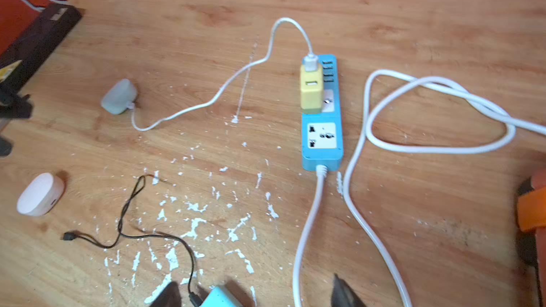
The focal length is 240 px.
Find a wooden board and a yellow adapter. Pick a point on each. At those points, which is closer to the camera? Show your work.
Wooden board: pixel (512, 33), depth ≈ 35.3 cm
Yellow adapter: pixel (312, 77), depth ≈ 28.4 cm
Depths: 28.4 < 35.3
Answer: yellow adapter
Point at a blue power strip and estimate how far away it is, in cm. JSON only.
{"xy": [321, 127], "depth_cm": 30.8}
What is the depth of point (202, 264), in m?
0.292
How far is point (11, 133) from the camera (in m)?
0.448
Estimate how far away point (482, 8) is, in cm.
38.3
